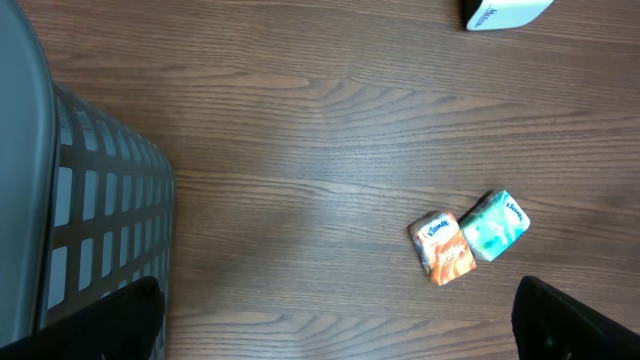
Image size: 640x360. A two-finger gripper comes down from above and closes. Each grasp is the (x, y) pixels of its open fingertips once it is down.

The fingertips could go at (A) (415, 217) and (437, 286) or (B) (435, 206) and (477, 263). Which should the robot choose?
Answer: B

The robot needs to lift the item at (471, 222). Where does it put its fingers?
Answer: [[463, 204], [466, 274]]

